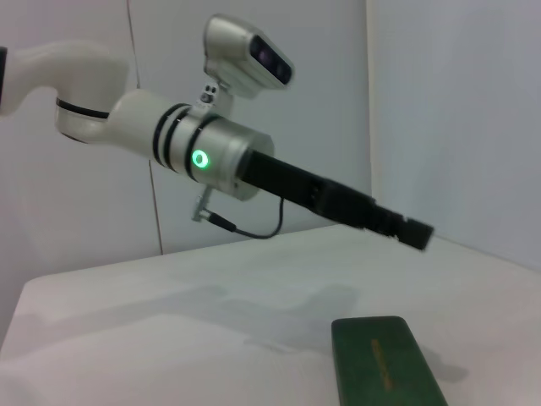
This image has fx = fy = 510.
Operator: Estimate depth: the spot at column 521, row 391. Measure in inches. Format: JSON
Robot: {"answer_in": 15.4}
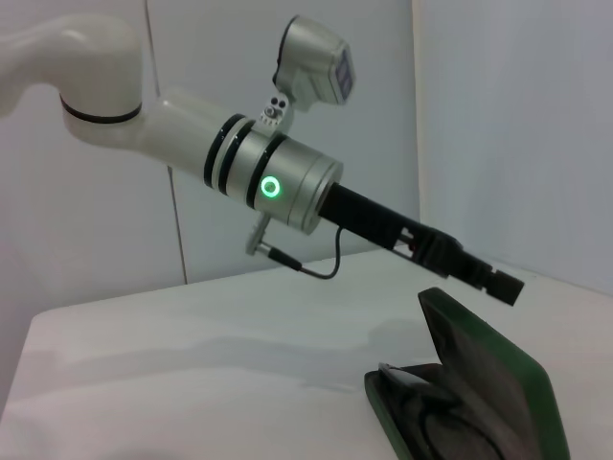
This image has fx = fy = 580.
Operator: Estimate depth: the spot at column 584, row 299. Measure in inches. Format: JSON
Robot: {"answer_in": 24.7}
